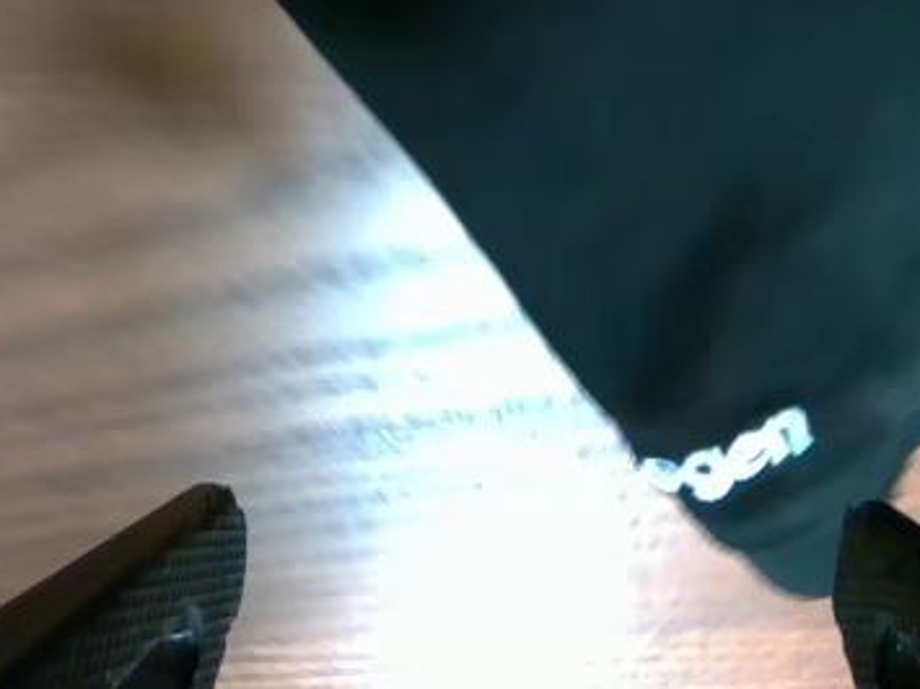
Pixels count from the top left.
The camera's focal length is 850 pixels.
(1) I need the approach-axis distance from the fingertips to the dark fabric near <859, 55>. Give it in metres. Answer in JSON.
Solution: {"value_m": 0.06}
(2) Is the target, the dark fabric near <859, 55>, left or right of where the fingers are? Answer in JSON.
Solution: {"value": "right"}
